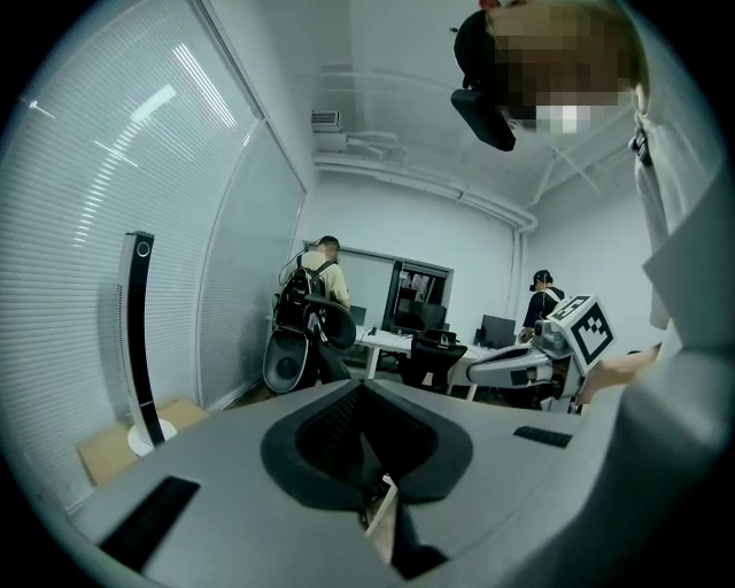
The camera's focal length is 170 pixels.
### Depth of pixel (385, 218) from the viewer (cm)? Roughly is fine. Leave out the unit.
232

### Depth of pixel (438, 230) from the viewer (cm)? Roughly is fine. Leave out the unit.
232

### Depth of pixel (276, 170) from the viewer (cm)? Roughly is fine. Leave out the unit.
131

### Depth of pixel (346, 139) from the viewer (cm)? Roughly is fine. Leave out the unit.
175

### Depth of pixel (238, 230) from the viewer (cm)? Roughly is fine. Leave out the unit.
109

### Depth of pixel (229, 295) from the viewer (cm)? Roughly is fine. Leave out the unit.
113

